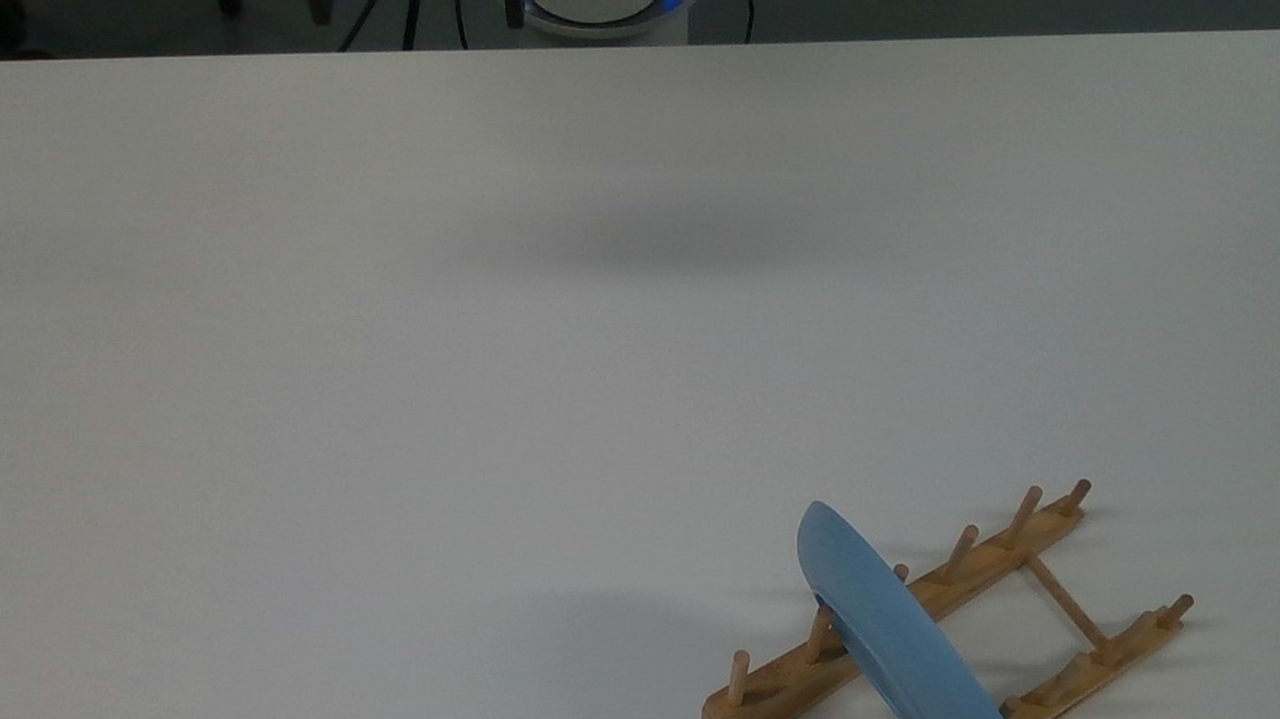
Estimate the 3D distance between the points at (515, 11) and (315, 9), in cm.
9.4
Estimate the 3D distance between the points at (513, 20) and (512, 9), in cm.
0.6
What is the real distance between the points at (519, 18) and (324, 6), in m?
0.092
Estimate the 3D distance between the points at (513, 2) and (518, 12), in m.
0.006
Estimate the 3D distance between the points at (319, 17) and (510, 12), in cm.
9.1
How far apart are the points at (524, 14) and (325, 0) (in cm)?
9.5
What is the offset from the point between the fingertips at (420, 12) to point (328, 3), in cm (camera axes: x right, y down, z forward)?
-4.3, -0.3, -0.4
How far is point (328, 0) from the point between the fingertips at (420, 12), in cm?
4.4
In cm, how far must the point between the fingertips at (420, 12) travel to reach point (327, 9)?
4.4
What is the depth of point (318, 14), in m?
0.636
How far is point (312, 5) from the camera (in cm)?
63.1
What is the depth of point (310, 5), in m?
0.631
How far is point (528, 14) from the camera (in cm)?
64.0
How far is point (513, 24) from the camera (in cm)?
64.1
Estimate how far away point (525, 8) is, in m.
0.637
